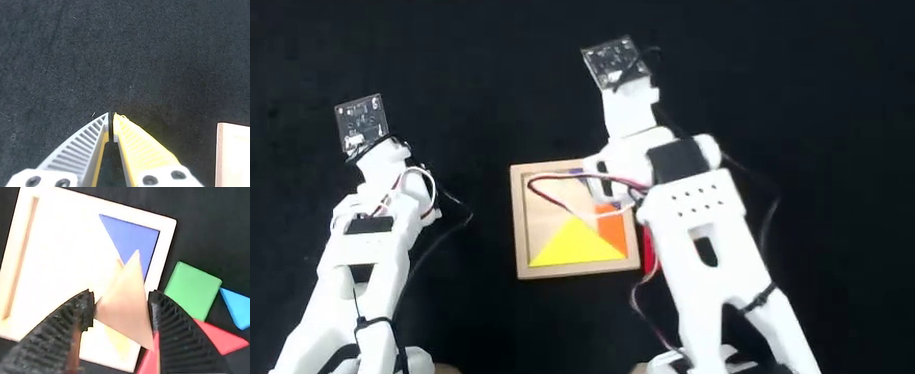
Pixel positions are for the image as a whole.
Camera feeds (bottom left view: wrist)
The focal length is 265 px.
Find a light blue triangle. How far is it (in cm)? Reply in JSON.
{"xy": [246, 308], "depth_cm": 20.9}
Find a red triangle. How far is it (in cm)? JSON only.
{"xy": [222, 340], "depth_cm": 20.8}
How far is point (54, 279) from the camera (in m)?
0.213
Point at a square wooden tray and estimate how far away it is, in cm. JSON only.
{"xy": [12, 275], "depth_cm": 21.1}
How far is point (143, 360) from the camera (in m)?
0.214
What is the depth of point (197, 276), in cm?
20.7
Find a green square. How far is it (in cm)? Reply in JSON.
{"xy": [192, 291], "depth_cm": 20.7}
